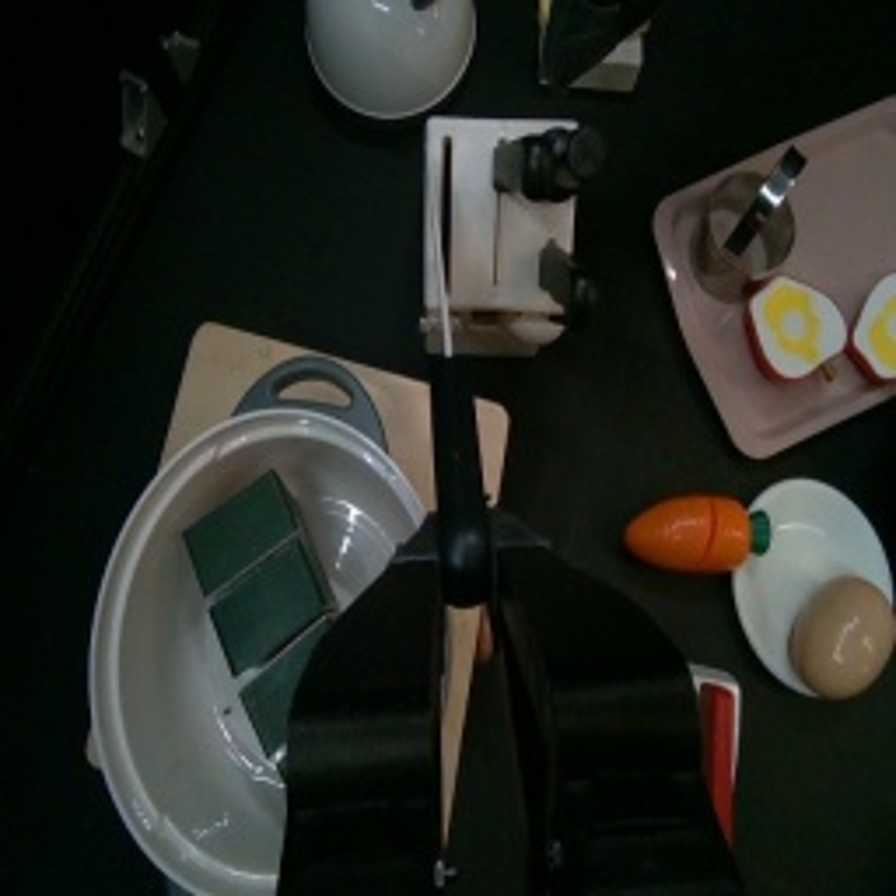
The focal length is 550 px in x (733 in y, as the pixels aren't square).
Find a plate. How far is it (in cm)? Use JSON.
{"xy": [820, 537], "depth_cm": 33.2}
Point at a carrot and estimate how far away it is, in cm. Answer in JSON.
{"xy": [691, 533], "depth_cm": 30.8}
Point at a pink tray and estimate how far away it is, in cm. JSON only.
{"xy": [845, 201], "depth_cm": 36.9}
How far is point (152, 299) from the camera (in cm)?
36.2
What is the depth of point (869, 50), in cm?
38.9
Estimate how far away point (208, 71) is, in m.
0.378
